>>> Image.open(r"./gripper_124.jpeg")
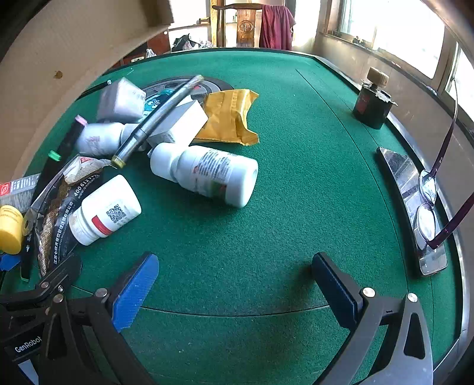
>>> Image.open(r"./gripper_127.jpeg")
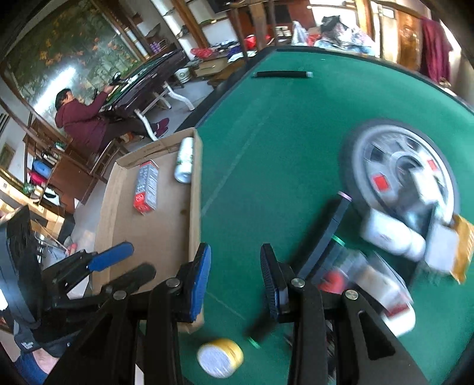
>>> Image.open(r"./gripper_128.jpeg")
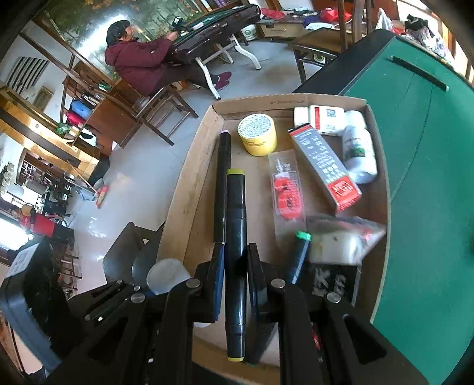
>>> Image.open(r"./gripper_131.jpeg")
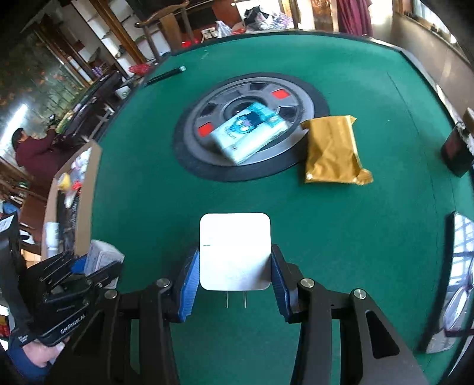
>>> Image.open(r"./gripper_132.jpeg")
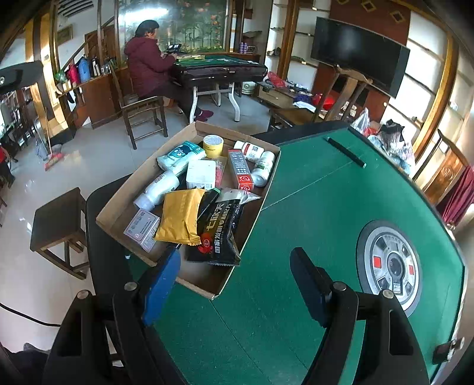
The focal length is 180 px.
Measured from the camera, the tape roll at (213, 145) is 33 cm away.
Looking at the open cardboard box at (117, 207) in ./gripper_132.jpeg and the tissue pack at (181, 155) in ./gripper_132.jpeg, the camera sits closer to the open cardboard box.
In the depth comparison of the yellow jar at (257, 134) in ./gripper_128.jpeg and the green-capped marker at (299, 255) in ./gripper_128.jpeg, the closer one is the green-capped marker.
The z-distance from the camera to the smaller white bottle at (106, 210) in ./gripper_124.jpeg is 11 cm.
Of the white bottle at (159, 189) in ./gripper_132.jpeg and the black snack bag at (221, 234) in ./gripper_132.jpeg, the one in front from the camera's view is the black snack bag.
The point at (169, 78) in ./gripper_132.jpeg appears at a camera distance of 131 cm.
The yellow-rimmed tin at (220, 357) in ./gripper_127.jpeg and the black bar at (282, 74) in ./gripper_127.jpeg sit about 53 cm from each other.
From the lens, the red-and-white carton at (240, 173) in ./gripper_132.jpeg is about 31 cm away.
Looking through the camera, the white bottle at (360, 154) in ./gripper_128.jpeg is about 13 cm away.
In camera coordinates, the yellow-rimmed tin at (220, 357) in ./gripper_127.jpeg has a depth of 14 cm.
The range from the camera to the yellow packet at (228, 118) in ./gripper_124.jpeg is 17 cm.
